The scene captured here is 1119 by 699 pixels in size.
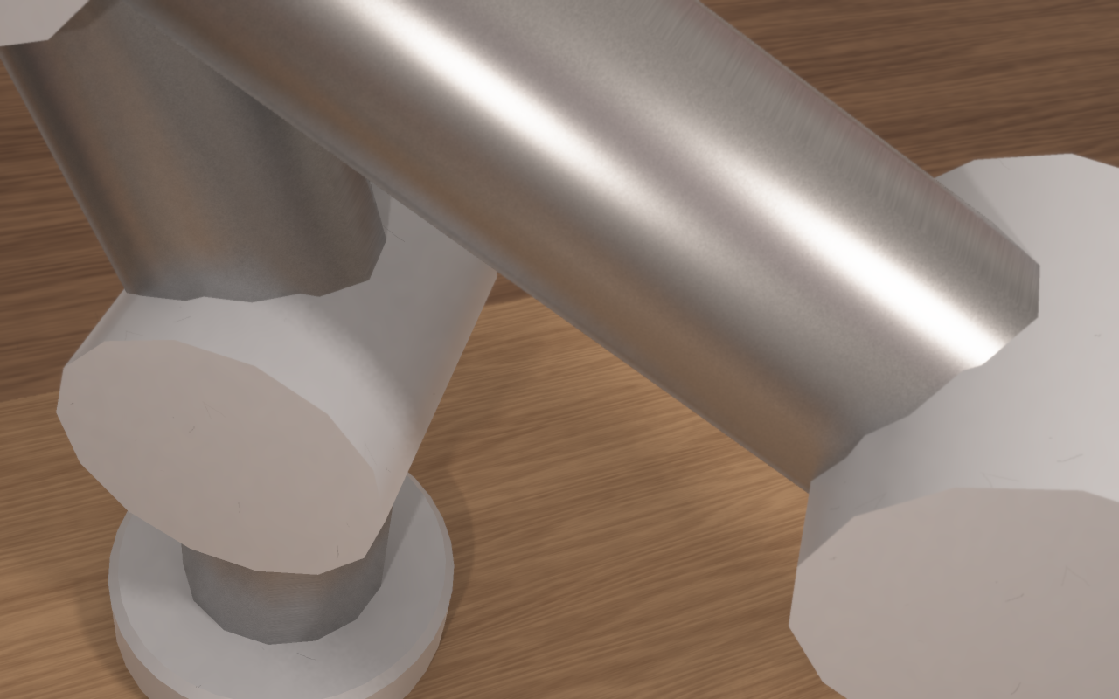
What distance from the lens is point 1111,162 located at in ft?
7.482

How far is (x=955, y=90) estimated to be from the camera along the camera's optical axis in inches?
92.44

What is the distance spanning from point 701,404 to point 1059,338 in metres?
0.082

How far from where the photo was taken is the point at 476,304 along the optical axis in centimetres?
44.3

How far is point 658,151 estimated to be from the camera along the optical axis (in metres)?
0.273

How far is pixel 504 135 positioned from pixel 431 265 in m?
0.141

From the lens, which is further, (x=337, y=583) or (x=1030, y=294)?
(x=337, y=583)

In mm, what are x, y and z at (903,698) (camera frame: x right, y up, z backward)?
(86, -87, -315)

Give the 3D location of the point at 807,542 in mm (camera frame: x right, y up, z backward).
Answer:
(57, -45, -291)

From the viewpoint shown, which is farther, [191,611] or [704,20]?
[191,611]

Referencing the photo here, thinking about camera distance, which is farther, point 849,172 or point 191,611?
point 191,611

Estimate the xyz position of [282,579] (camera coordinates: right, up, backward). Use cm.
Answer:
(-10.2, -8.5, -46.3)

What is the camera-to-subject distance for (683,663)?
1.852 feet

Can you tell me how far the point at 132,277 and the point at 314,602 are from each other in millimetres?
166

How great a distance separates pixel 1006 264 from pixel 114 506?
41.8cm

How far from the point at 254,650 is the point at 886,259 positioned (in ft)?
1.046

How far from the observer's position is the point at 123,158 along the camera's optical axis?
12.98 inches

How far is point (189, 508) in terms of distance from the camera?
0.408 metres

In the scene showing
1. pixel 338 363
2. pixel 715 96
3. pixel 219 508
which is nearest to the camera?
pixel 715 96

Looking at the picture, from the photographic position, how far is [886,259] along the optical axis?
0.280m

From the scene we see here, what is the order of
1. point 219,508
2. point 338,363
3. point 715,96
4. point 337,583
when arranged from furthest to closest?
point 337,583 > point 219,508 > point 338,363 > point 715,96

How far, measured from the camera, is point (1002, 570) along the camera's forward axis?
272 mm

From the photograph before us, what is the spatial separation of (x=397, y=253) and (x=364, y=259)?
0.68 inches
